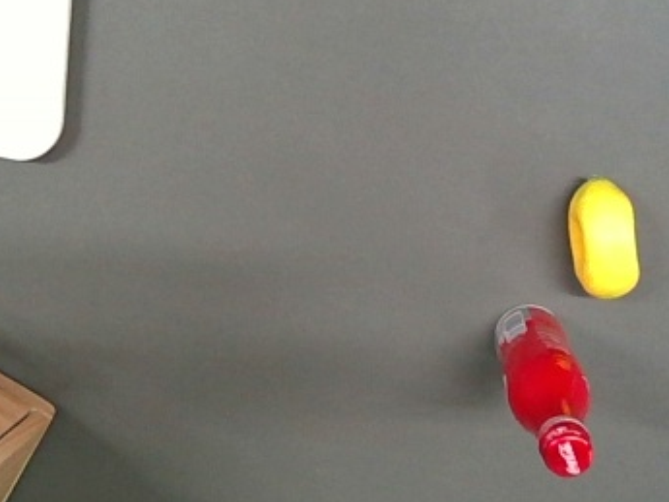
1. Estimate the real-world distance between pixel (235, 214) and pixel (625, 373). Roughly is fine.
about 0.32 meters
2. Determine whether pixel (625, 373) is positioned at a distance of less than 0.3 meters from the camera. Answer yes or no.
no
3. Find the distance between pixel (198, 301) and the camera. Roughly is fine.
about 0.59 meters
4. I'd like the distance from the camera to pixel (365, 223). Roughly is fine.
about 0.56 meters
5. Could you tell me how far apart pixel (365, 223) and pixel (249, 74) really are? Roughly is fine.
about 0.14 meters
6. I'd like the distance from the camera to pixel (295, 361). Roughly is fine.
about 0.59 meters
